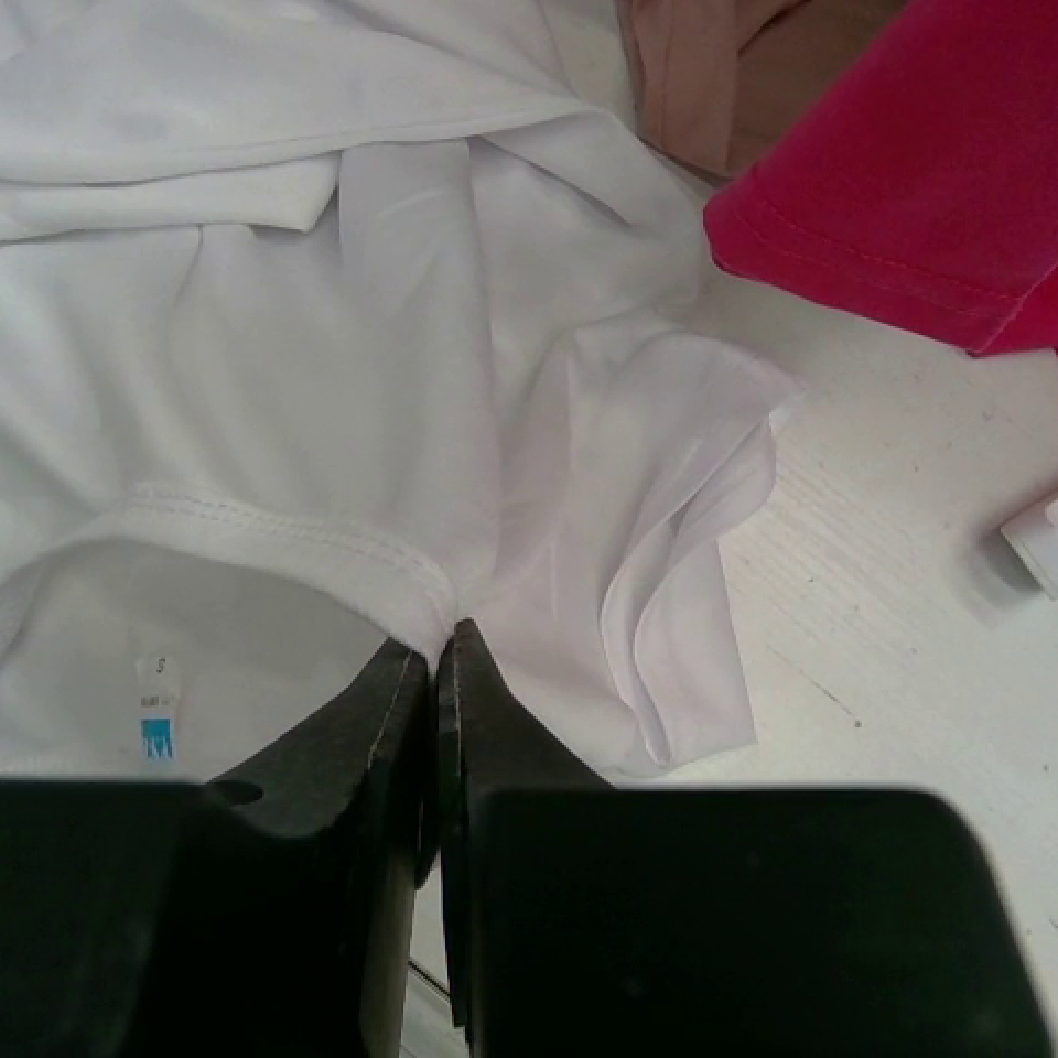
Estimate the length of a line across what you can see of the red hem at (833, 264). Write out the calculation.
Physical size ≈ 7.3 cm
Edges: (709, 207), (992, 339)
Size in the image = √((992 - 709)² + (339 - 207)²) = 312 px
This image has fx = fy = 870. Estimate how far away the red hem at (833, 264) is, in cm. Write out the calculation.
Distance = focal length · physical size / size in the image = 870 · 7.3 / 312 = 20.4 cm
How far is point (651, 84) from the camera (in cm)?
32.0
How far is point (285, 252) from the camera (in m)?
0.295
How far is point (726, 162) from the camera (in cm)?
31.7
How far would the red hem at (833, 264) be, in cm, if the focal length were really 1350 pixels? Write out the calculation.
Distance = focal length · physical size / size in the image = 1350 · 7.3 / 312 = 31.6 cm
